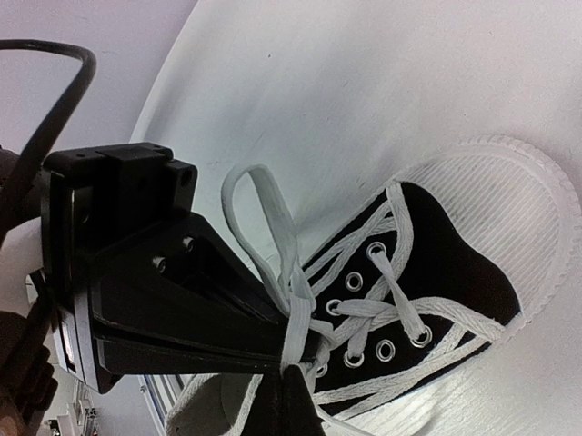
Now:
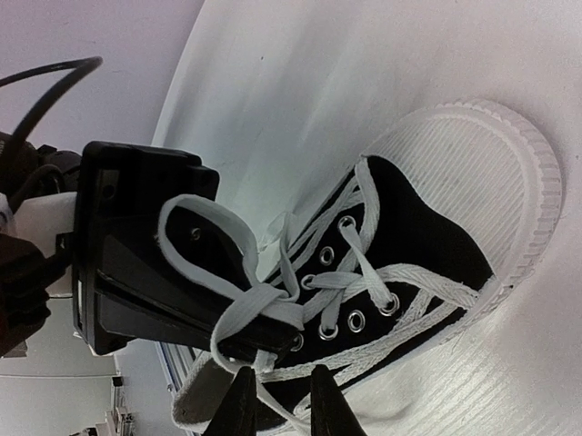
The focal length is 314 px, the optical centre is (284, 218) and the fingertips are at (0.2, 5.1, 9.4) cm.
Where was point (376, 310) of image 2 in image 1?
[408, 341]
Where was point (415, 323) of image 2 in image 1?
[445, 356]
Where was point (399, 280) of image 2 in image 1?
[434, 313]
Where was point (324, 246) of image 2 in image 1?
[350, 271]
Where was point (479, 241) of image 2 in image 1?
[514, 281]
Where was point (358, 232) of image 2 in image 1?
[390, 261]
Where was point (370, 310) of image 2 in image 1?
[401, 340]
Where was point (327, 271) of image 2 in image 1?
[355, 297]
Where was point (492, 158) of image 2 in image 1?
[533, 203]
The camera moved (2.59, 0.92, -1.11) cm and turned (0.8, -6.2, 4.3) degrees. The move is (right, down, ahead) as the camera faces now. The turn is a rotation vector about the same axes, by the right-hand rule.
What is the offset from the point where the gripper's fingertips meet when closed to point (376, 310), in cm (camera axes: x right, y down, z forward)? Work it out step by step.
Match in image 1: (408, 341)
Lens distortion: too large to triangulate
Estimated depth ≈ 10.8 cm
Right of the camera ≈ 3.3 cm
Down from the camera ≈ 3.4 cm
From the fingertips = (right, down, depth) - fingertips = (3.3, 3.4, 10.8) - (0.2, 5.1, 9.4) = (3.1, -1.7, 1.4) cm
Between the fingers? no
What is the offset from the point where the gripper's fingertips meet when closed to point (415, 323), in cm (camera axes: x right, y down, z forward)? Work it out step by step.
Match in image 1: (445, 356)
Lens distortion: too large to triangulate
Estimated depth ≈ 9.8 cm
Right of the camera ≈ 4.5 cm
Down from the camera ≈ 3.6 cm
From the fingertips = (right, down, depth) - fingertips = (4.5, 3.6, 9.8) - (0.2, 5.1, 9.4) = (4.3, -1.5, 0.4) cm
Between the fingers? maybe
